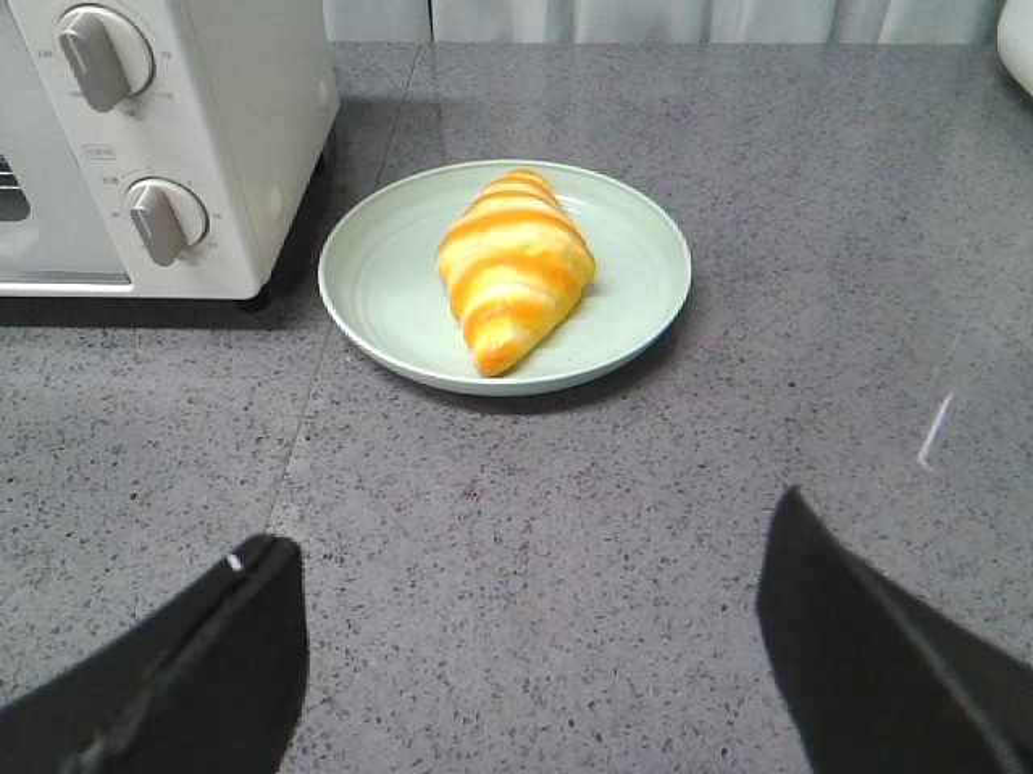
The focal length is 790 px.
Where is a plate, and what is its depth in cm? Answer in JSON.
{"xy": [381, 289], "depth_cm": 43.9}
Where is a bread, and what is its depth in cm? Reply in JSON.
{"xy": [514, 258], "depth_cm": 39.3}
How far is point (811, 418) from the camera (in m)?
0.375
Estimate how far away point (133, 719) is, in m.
0.070
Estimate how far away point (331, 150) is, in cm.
56.0
